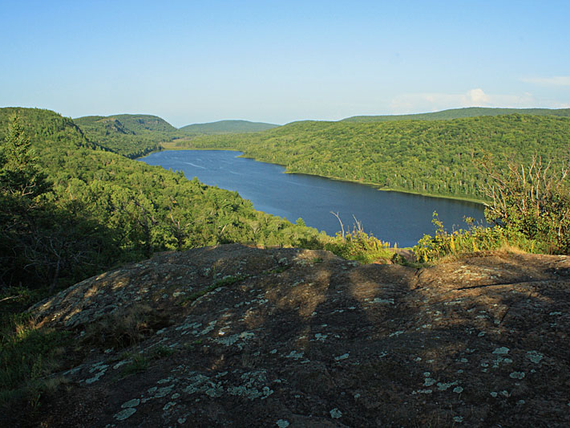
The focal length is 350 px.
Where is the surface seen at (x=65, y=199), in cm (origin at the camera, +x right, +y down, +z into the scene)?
(-2698, -176, 4395)

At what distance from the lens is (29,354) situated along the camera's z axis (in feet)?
17.5

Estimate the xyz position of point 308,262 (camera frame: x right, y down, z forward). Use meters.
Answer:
(0.53, 1.09, 7.87)

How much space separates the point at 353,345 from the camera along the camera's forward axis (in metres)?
4.11

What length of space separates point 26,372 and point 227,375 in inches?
118

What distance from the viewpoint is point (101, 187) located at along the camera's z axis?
6929 centimetres

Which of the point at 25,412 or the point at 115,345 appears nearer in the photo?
the point at 25,412

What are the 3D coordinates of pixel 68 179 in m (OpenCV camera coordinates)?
(-45.12, -7.17, 74.58)

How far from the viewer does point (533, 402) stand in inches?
105

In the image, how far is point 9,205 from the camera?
53.5ft

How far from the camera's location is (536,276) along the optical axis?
5529 mm

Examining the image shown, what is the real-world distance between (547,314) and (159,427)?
4214 mm

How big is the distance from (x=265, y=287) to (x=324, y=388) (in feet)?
11.2

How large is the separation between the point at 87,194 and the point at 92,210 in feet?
81.3

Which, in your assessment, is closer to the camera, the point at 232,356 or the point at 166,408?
the point at 166,408

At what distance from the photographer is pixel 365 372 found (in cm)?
351

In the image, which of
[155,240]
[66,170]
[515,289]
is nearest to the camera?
[515,289]

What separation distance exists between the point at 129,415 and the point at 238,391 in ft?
3.21

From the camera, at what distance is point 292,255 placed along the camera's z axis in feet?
27.9

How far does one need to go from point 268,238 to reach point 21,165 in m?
40.0

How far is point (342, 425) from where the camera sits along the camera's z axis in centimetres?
284

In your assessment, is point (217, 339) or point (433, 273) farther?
point (433, 273)

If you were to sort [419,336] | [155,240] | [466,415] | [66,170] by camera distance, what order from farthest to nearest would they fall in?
1. [66,170]
2. [155,240]
3. [419,336]
4. [466,415]
